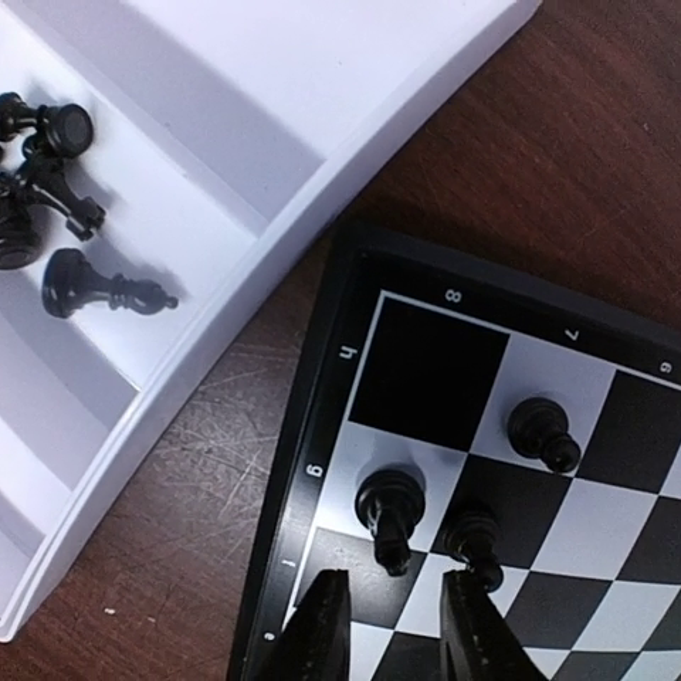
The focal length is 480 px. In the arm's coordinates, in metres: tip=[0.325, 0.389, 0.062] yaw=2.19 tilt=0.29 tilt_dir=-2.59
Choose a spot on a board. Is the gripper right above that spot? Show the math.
Board: at (653, 561)
Spot straight below the gripper: (394, 577)
Gap right in the picture ~ 0.084 m
Gap up in the picture ~ -0.024 m (as if seen from straight overhead; perspective puts the point's pixel above the landing spot)
Picture right, in the arm's axes = (cos(yaw), sin(yaw)) = (cos(2.19), sin(2.19)) = (-0.580, 0.814)
Picture up, in the arm's axes = (-sin(yaw), cos(yaw)) = (-0.814, -0.580)
Move = gap right * picture right + gap up * picture up = 0.084 * (-0.580, 0.814) + (-0.024) * (-0.814, -0.580) = (-0.029, 0.082) m
Target = tip + move = (0.325, 0.389) + (-0.029, 0.082) = (0.296, 0.471) m
Distance to move = sqrt((-0.029)**2 + 0.082**2) = 0.087 m
Lined up (within 0.02 m)? 0.087 >= 0.02, so no
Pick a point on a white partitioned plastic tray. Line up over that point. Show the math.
White partitioned plastic tray: at (246, 117)
Spot straight below the gripper: (394, 577)
Gap right in the picture ~ -0.036 m
Gap up in the picture ~ 0.109 m
Picture right, in the arm's axes = (cos(yaw), sin(yaw)) = (cos(2.19), sin(2.19)) = (-0.580, 0.814)
Picture up, in the arm's axes = (-sin(yaw), cos(yaw)) = (-0.814, -0.580)
Move = gap right * picture right + gap up * picture up = -0.036 * (-0.580, 0.814) + 0.109 * (-0.814, -0.580) = (-0.068, -0.093) m
Target = tip + move = (0.325, 0.389) + (-0.068, -0.093) = (0.257, 0.296) m
Distance to move = sqrt((-0.068)**2 + (-0.093)**2) = 0.115 m
Lined up already (within 0.02 m)? 0.115 >= 0.02, so no
